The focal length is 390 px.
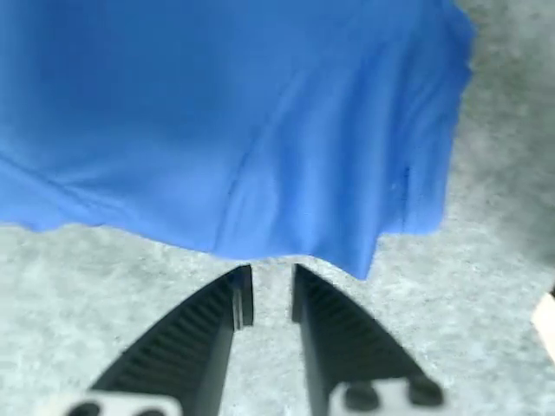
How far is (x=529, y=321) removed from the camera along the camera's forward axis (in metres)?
0.219

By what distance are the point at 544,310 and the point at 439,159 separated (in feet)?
0.371

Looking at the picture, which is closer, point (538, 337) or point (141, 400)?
point (141, 400)

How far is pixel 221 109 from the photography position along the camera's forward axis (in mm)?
171

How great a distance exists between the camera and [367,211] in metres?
0.188

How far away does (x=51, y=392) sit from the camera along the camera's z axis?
0.233 m

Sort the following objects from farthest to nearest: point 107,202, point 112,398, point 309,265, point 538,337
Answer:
1. point 538,337
2. point 309,265
3. point 107,202
4. point 112,398

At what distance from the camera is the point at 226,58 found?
164mm

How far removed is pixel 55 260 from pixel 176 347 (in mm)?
134

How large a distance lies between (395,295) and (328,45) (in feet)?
0.432

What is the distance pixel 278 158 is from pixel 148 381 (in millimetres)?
118

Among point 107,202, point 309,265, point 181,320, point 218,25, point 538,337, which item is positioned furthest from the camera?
point 538,337

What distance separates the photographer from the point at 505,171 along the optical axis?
0.616ft

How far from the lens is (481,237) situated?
20.0 cm

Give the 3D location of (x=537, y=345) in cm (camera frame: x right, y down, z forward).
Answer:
(15.1, 7.9, 22.7)

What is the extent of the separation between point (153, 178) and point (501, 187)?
166 mm

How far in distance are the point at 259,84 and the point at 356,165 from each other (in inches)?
2.26

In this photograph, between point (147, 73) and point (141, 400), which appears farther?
point (147, 73)

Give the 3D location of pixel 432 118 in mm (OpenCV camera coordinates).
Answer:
(70, -41, 177)

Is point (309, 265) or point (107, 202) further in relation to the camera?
point (309, 265)

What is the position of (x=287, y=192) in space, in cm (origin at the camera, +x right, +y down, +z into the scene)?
(0.5, -0.8, 18.7)

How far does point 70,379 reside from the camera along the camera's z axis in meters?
0.229

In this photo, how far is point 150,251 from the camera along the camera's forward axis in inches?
7.73
